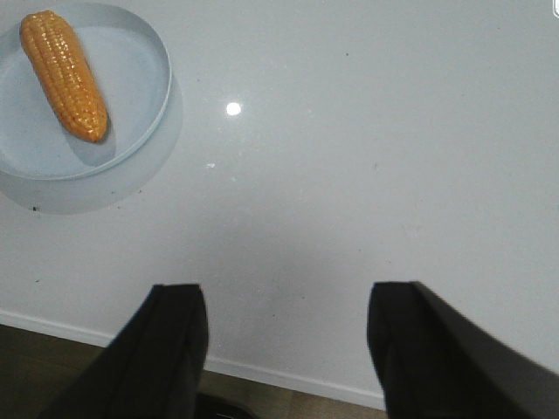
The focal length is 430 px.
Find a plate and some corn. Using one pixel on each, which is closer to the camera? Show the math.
Plate: pixel (125, 51), depth ≈ 41.6 cm
Corn: pixel (51, 45), depth ≈ 37.0 cm
Comparison: 37.0 < 41.6
Answer: corn
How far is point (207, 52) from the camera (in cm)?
41.2
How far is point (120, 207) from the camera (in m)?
0.360
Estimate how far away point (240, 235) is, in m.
0.348
